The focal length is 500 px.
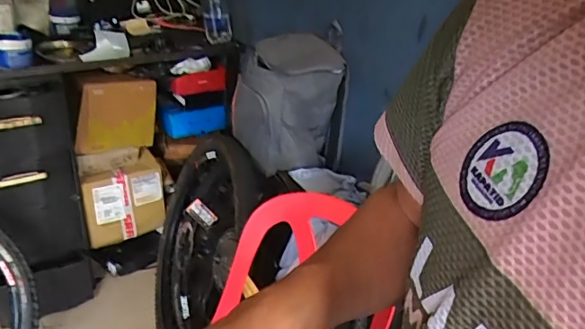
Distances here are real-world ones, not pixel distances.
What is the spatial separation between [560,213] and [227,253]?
130.1 centimetres

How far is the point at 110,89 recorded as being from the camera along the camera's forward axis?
5.319ft

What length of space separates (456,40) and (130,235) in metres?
1.760

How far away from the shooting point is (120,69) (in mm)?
1631

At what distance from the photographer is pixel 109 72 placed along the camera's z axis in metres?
1.606

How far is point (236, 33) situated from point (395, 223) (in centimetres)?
147.5

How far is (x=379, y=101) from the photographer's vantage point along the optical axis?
4.685ft

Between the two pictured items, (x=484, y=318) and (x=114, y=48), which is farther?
(x=114, y=48)

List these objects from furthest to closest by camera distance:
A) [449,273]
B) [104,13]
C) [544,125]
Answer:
[104,13] → [449,273] → [544,125]

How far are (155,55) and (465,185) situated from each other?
1.509 metres

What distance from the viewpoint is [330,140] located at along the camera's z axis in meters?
1.471

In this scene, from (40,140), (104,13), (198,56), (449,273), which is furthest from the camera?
(104,13)

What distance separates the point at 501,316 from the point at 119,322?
1701 mm

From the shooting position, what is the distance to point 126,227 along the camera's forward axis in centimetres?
182.5

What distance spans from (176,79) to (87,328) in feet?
2.891

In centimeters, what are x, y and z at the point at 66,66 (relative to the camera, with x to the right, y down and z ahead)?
(-66.4, -28.6, 147.5)

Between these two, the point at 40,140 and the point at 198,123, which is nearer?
the point at 40,140

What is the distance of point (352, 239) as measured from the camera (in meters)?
0.415

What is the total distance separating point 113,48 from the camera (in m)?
1.525

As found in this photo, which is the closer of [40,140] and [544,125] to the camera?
[544,125]

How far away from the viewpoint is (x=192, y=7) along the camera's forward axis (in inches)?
79.13

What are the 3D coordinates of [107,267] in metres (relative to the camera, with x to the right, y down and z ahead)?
(-0.680, 0.378, 1.848)

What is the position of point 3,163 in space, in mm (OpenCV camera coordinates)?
(-820, -4, 1425)
